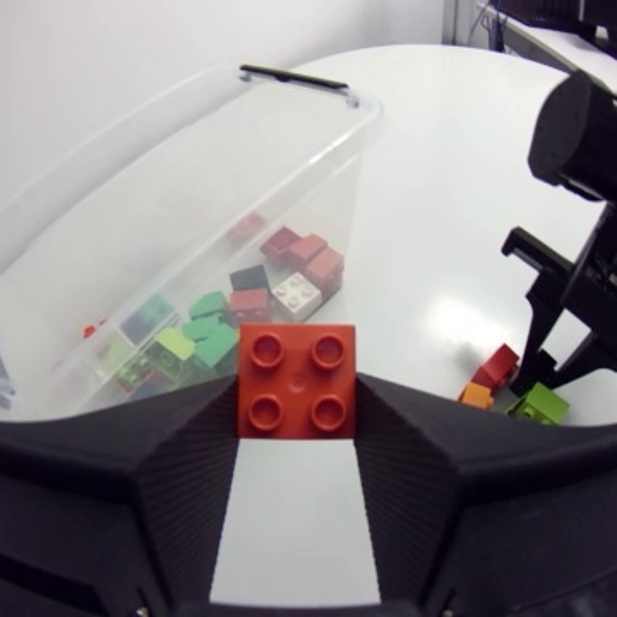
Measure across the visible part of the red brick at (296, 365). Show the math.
True size ≈ 2.9 cm
Edge pixels: (296, 324), (296, 439)
Apparent size = 439 − 324 = 115 px
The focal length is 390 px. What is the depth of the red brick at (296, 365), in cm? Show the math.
Depth = focal length × true size / apparent size = 390 × 2.9 / 115 = 9.8 cm
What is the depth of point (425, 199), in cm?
42.5
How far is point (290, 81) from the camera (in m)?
0.266
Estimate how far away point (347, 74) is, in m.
0.668
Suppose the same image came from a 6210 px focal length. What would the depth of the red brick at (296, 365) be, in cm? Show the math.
Depth = focal length × true size / apparent size = 6210 × 2.9 / 115 = 156.6 cm
